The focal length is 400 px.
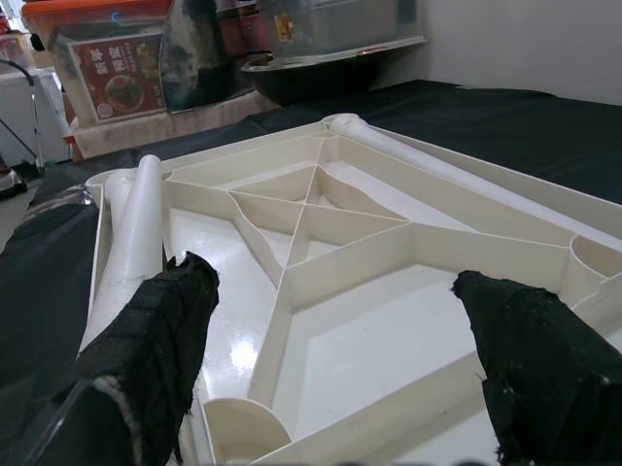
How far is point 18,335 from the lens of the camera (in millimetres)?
283

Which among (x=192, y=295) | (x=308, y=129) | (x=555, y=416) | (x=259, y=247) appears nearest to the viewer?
(x=555, y=416)

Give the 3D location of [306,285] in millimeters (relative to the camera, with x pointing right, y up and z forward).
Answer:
(-6, -34, 261)

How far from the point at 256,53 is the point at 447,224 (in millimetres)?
940

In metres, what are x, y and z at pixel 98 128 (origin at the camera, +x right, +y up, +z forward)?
(-0.521, 0.255, 0.948)

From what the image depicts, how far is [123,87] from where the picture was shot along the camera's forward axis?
962mm

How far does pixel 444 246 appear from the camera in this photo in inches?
10.91

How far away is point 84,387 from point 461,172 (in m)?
0.35

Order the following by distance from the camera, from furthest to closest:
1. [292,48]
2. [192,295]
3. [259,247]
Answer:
1. [292,48]
2. [259,247]
3. [192,295]

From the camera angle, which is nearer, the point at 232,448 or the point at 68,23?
the point at 232,448

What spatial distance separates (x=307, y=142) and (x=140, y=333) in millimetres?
476

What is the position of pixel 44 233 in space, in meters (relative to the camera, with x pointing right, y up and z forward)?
(-0.302, 0.001, 0.439)

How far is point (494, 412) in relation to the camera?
8.3 centimetres

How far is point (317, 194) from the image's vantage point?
0.40 m

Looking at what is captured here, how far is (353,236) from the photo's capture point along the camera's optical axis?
31.4 centimetres

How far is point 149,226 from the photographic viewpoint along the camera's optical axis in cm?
29.4

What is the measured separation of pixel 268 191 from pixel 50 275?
21.2 centimetres

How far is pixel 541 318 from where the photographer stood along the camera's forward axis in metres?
0.07

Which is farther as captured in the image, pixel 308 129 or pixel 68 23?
pixel 68 23

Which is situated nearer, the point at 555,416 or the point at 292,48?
the point at 555,416

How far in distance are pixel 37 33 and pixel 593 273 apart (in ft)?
3.67

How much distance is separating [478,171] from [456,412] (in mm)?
246

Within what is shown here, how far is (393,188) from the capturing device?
418mm
